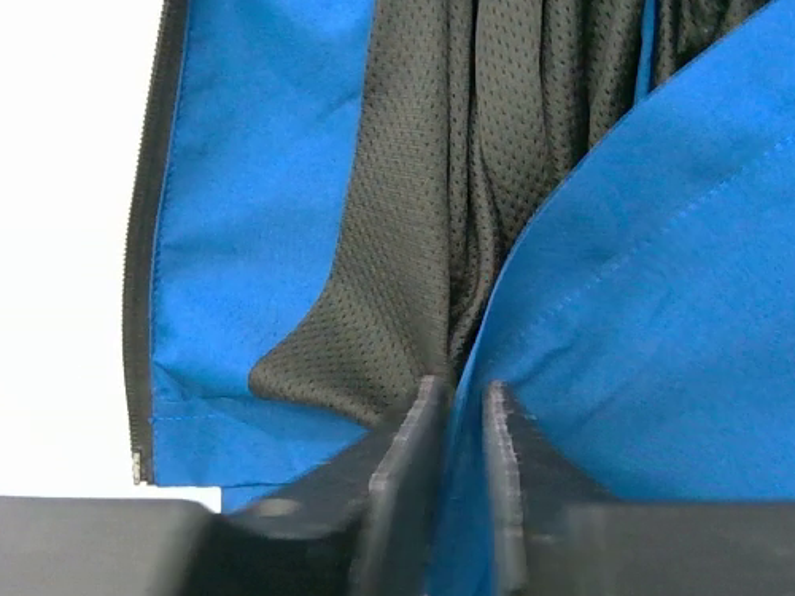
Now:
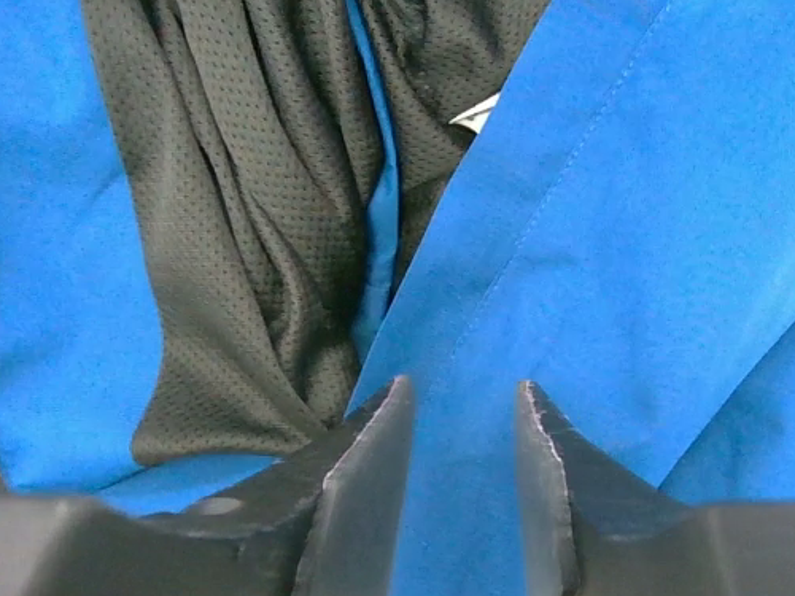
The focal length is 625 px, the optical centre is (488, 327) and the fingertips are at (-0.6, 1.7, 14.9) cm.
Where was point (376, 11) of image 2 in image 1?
out of view
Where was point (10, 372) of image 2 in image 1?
[189, 254]
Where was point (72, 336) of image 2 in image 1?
[251, 243]
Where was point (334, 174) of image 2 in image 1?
[570, 153]
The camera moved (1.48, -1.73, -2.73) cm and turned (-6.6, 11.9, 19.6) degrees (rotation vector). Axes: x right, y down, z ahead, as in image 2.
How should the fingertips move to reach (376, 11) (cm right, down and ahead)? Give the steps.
Same point in image 1: out of view, so can't triangulate
Depth ≈ 17.8 cm
Right of the camera = (x - centre x) × depth / focal length = (376 - 488) × 17.8 / 625 = -3.2 cm
Down from the camera = (y - centre y) × depth / focal length = (11 - 327) × 17.8 / 625 = -9.0 cm
From the fingertips = (right, down, depth) - fingertips = (-3.2, -9.0, 17.8) - (-0.6, 1.7, 14.9) = (-2.6, -10.7, 2.9) cm
Between the fingers? no
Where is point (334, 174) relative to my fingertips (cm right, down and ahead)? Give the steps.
Same point in image 1: (570, 153)
Lens distortion: small
Corrected for the turn = (570, 153) rotated by (6.6, -11.9, -19.6) degrees = (364, 77)
Parallax in y = 77 - 174 = -97 px
Pixels from centre = 77 - 327 = -250 px
Depth = (focal length × move down - pixels from centre × move ahead) / parallax = (625 × (-1.73) - (-250) × (-2.73)) / (-97) = (-1081.25 - 682.5) / (-97) = -1763.75 / (-97) = 18.2 cm
Right of the camera = (x - centre x) × depth / focal length = (334 - 488) × 18.2 / 625 = -4.5 cm
Down from the camera = (y - centre y) × depth / focal length = (174 - 327) × 18.2 / 625 = -4.5 cm
From the fingertips = (right, down, depth) - fingertips = (-4.5, -4.5, 18.2) - (-0.6, 1.7, 14.9) = (-3.9, -6.2, 3.3) cm
Between the fingers? no
